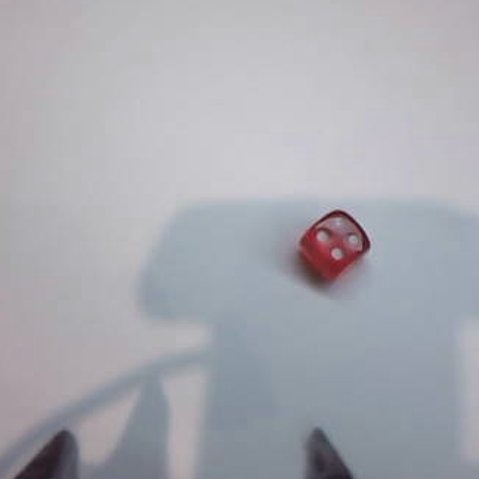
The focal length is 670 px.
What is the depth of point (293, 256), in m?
0.160
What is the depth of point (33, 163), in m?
0.169
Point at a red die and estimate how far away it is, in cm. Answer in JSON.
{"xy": [333, 243], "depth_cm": 14.8}
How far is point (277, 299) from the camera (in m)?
0.156
